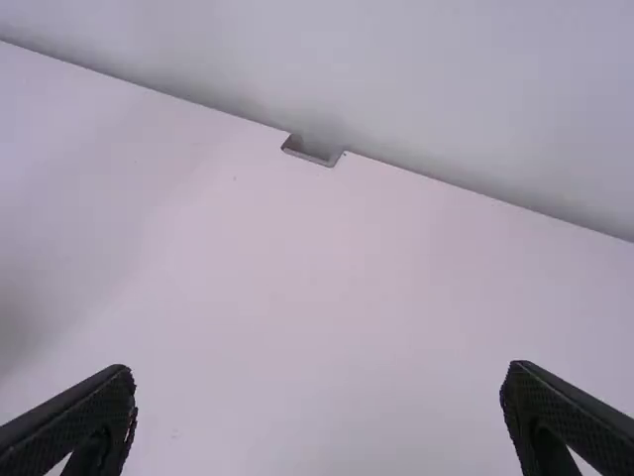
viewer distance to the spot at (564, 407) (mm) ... 71
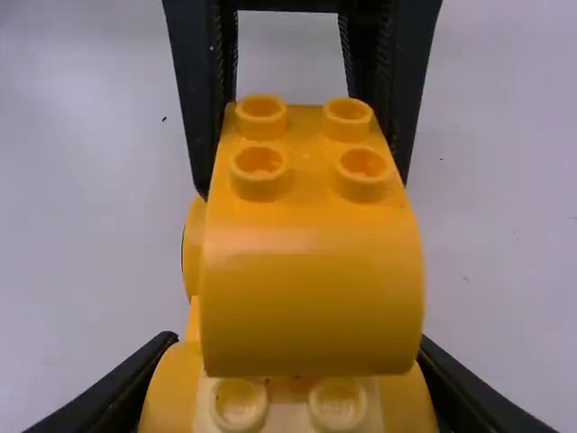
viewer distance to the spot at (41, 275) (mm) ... 121
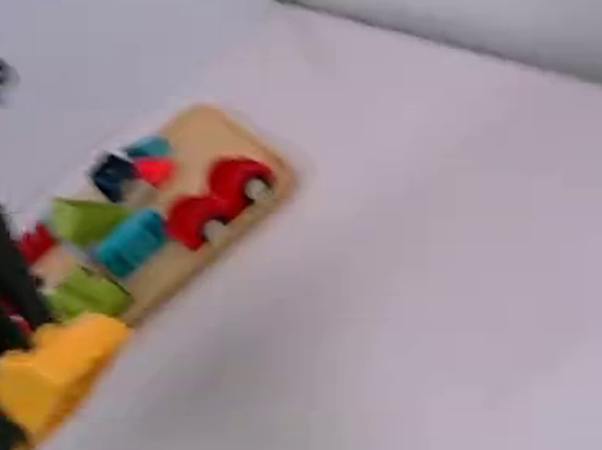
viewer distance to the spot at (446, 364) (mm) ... 337
